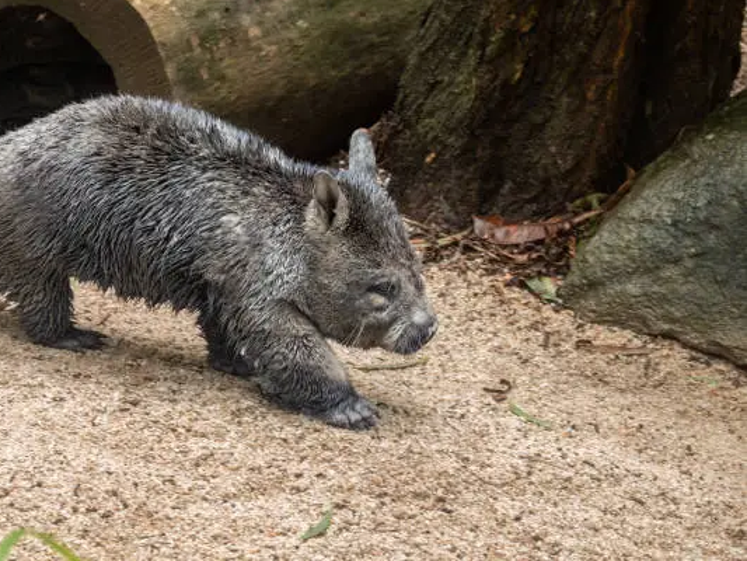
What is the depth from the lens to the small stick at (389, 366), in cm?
589.1
